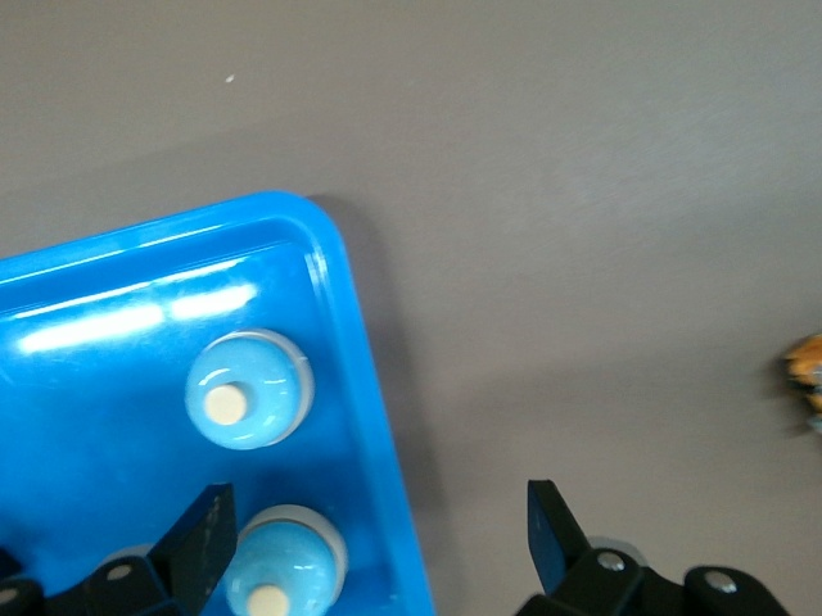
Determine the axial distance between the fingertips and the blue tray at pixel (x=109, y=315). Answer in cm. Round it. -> 12 cm
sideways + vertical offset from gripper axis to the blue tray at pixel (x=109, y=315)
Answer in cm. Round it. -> left: 16 cm, up: 4 cm
